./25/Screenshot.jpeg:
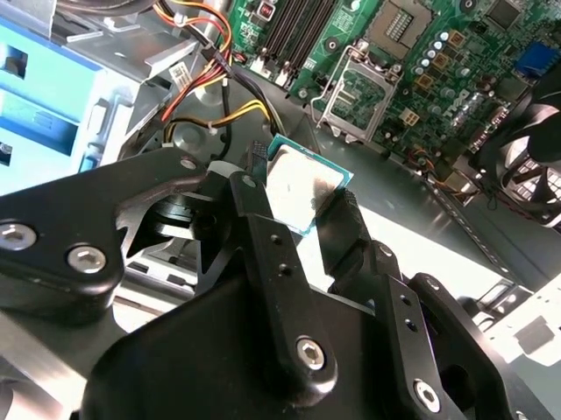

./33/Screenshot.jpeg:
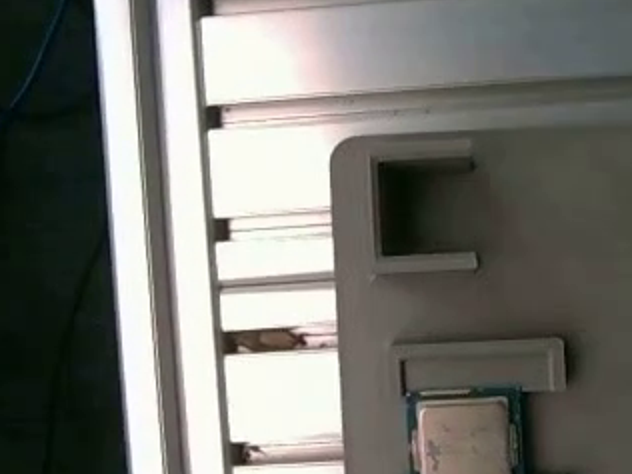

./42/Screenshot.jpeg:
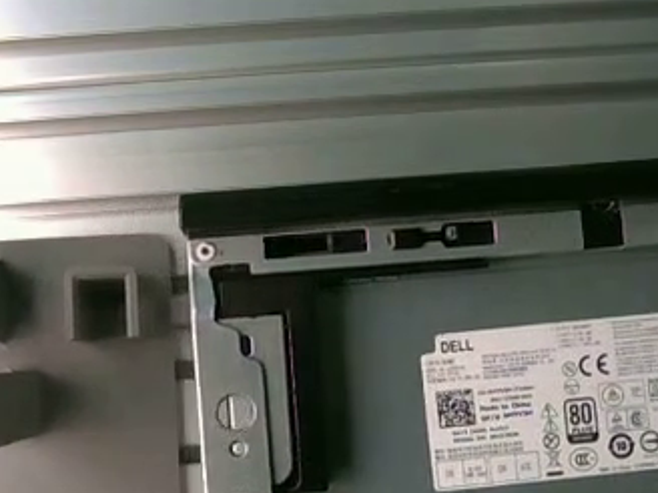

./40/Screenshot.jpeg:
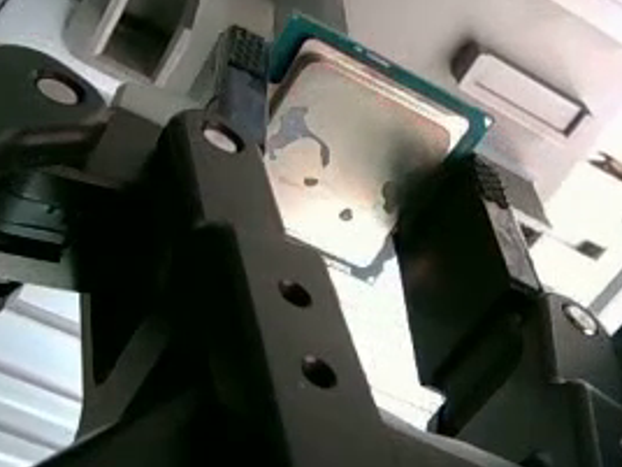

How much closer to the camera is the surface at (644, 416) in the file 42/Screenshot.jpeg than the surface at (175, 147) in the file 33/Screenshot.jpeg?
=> 71 millimeters
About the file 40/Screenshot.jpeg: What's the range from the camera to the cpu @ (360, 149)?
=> 149 millimeters
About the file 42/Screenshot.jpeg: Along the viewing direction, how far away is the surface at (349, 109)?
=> 389 millimeters
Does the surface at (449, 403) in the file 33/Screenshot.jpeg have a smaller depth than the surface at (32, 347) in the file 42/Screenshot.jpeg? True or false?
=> true
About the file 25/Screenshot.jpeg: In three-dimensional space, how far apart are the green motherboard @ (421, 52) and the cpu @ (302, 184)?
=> 205 millimeters
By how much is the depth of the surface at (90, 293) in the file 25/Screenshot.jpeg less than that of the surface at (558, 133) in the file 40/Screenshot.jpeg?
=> 324 millimeters
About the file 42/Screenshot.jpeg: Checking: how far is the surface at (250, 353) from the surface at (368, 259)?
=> 40 millimeters
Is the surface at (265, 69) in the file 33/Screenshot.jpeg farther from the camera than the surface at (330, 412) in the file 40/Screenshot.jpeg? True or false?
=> true
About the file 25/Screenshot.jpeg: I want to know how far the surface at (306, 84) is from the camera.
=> 289 millimeters
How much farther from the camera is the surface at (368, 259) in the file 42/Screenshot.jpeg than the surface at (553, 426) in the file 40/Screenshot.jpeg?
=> 107 millimeters
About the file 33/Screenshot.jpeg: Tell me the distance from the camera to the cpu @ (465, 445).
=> 250 millimeters
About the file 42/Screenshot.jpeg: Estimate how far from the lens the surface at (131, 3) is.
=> 388 millimeters
